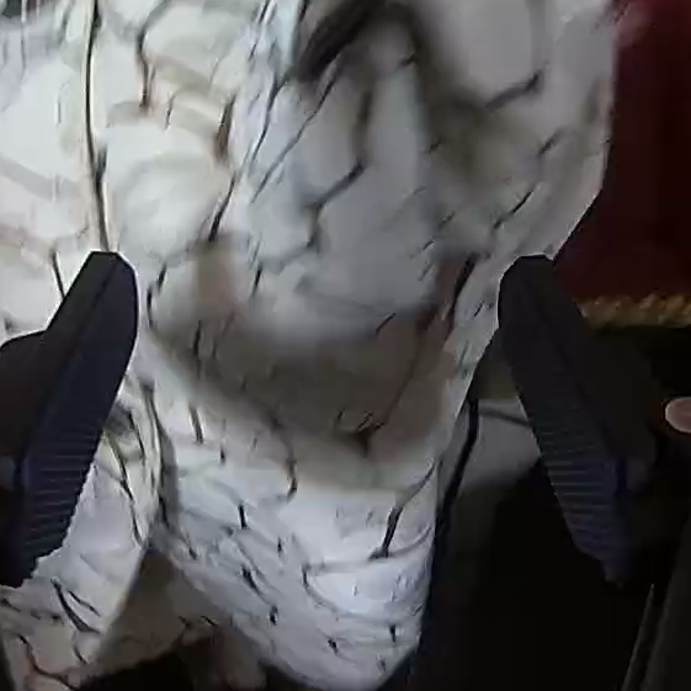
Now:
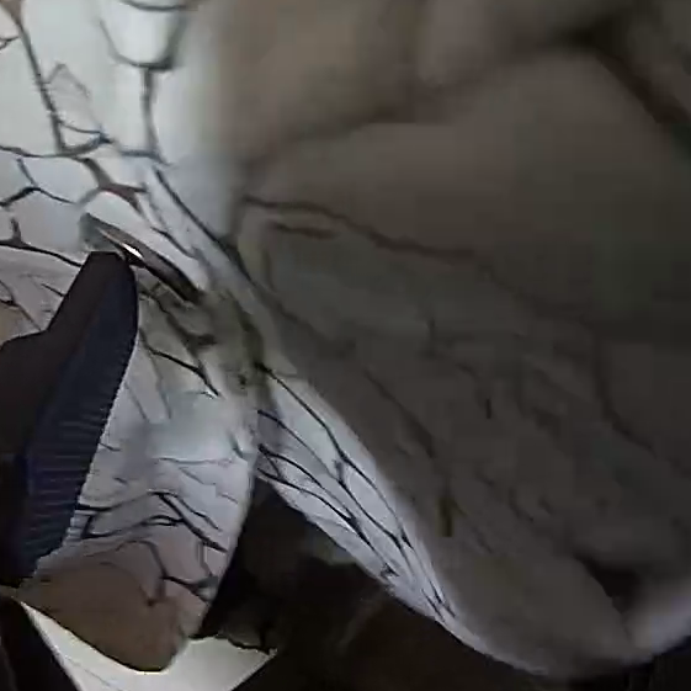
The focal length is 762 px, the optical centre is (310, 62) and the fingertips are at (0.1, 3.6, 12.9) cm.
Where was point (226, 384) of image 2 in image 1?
[140, 485]
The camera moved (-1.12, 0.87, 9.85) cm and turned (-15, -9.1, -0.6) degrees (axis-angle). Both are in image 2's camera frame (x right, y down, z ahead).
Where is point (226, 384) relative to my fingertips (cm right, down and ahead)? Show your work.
In image 1: (140, 485)
Lens distortion: too large to triangulate
Depth ≈ 12.1 cm
Right of the camera ≈ -1.4 cm
Down from the camera ≈ 5.5 cm
From the fingertips = (right, down, depth) - fingertips = (-1.4, 5.5, 12.1) - (0.1, 3.6, 12.9) = (-1.5, 1.9, -0.8) cm
Between the fingers? maybe
